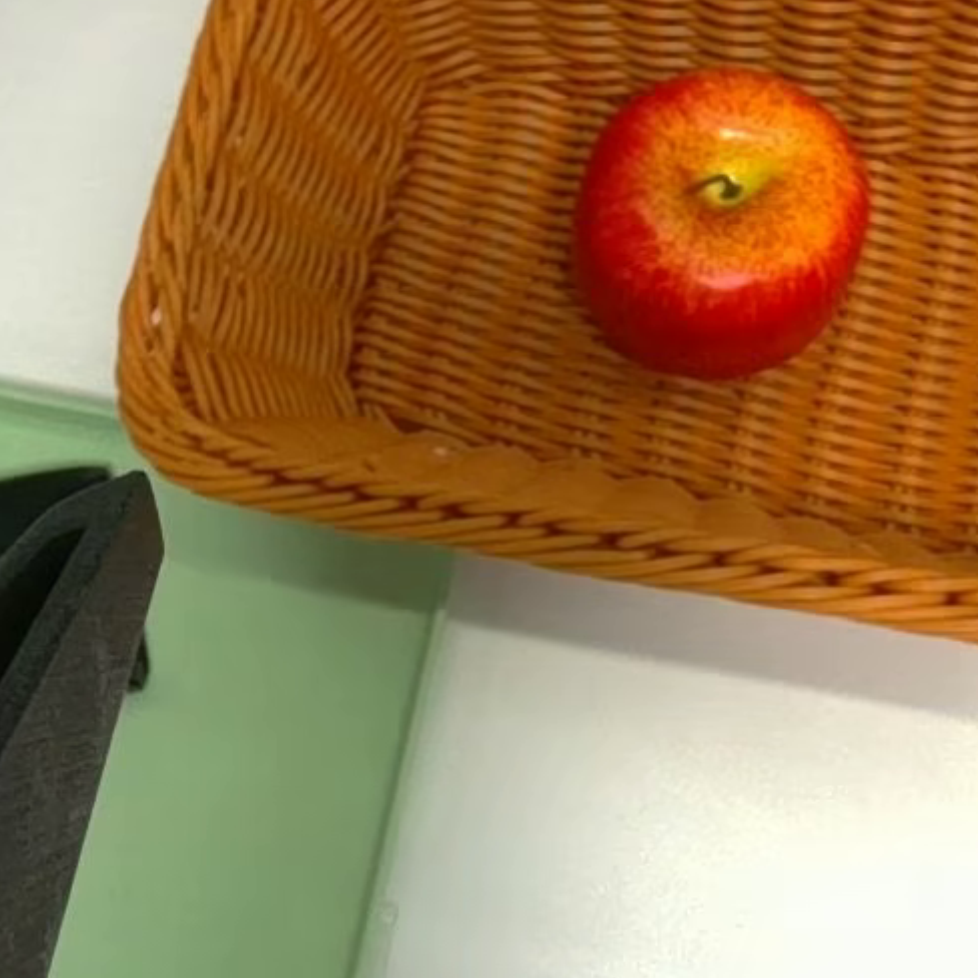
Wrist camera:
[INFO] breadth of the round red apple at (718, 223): 72 mm
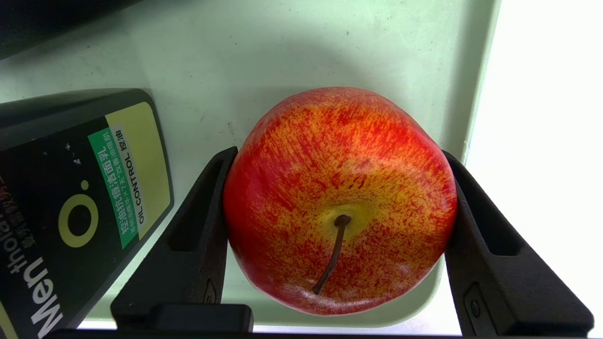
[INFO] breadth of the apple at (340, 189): 67 mm
